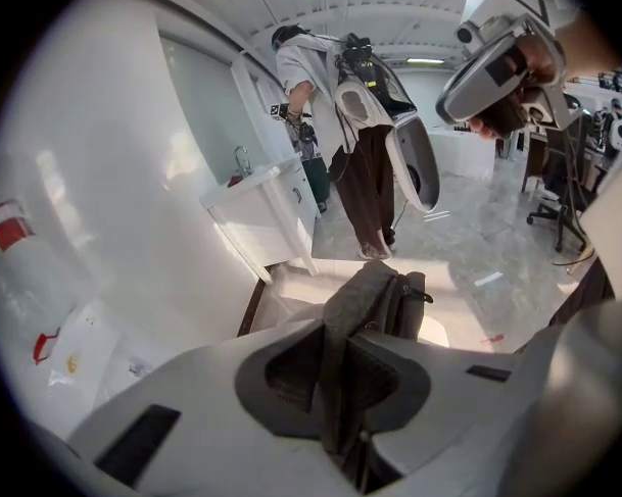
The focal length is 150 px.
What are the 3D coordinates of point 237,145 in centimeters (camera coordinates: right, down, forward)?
(-74.3, -101.3, 127.7)

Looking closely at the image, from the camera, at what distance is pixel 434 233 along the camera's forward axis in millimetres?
952

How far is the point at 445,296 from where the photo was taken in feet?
2.04

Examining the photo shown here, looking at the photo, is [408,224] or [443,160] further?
[443,160]

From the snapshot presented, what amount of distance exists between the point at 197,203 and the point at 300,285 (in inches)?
33.74

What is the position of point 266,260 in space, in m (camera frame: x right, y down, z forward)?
(-0.327, 0.089, 1.098)

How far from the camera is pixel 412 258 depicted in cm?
88.8

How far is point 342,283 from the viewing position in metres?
0.98

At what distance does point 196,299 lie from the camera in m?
0.67

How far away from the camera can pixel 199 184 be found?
806 millimetres

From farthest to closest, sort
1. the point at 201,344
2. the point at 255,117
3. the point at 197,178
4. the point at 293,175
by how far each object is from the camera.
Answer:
the point at 255,117, the point at 293,175, the point at 197,178, the point at 201,344

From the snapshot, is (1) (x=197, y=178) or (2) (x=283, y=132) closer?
(1) (x=197, y=178)

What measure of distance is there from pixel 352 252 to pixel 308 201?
64.9cm

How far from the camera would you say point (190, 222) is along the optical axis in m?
0.72

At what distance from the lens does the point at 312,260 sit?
1.07 m

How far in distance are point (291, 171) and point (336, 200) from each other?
3.351 ft

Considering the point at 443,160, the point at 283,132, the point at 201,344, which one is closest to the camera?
the point at 201,344

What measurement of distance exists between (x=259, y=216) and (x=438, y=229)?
128.8 cm

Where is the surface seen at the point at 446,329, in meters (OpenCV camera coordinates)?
(0.616, 0.380, 0.511)

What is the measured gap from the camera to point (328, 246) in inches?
51.72

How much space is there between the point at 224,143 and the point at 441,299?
75.35 inches

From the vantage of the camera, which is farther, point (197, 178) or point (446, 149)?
point (446, 149)

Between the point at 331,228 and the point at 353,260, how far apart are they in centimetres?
54.2
